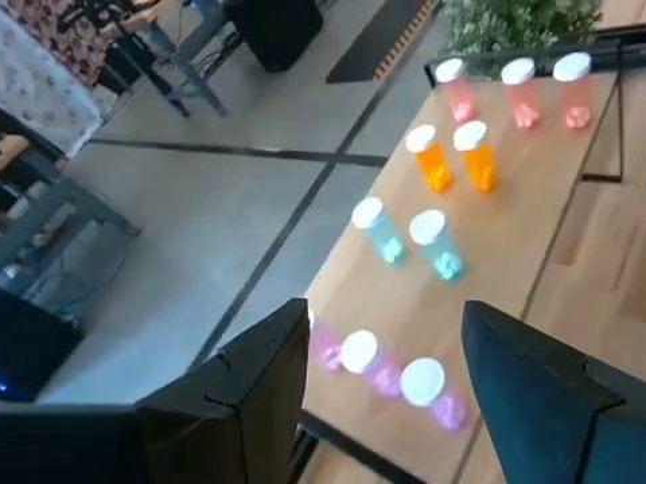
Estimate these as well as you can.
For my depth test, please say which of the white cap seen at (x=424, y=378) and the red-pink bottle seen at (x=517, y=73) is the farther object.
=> The red-pink bottle
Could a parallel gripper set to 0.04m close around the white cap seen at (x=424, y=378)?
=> Yes
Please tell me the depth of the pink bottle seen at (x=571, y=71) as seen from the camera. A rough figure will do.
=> 0.35m
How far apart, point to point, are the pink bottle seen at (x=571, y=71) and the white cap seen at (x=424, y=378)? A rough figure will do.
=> 0.28m
